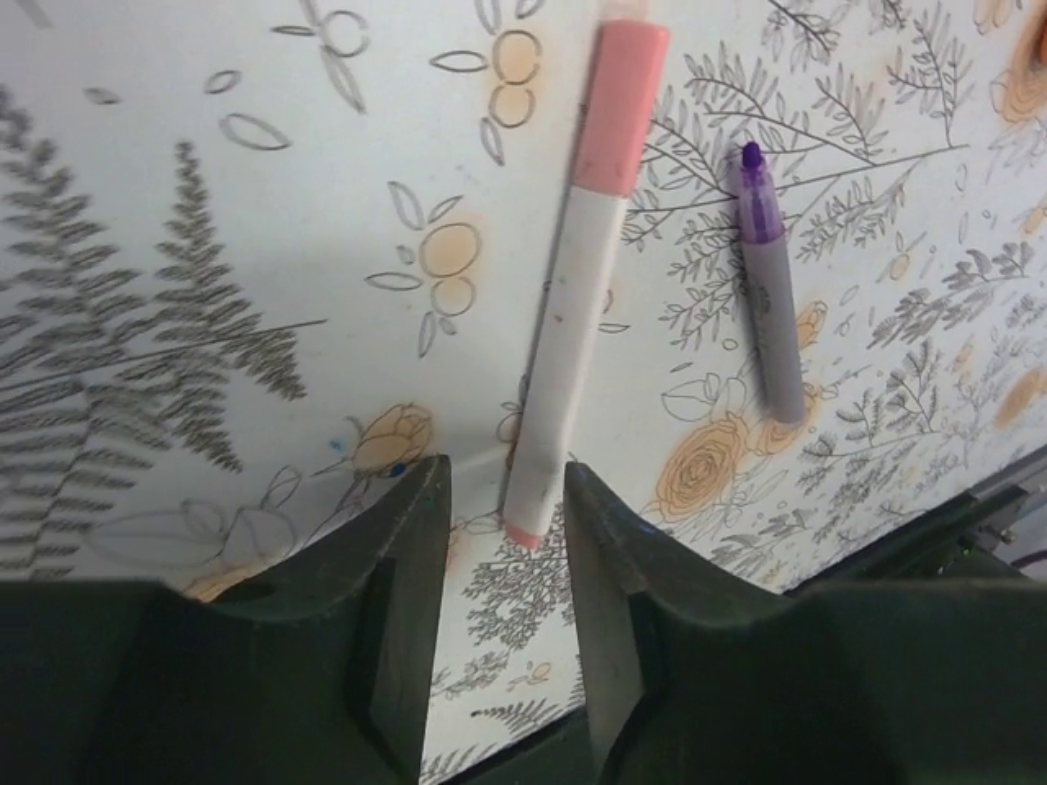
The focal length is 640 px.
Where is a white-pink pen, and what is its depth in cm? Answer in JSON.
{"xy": [630, 49], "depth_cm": 11.9}
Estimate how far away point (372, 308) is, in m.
0.12
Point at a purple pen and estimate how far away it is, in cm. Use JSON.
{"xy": [764, 244], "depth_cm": 16.2}
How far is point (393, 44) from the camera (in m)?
0.10
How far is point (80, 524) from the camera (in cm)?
11.5
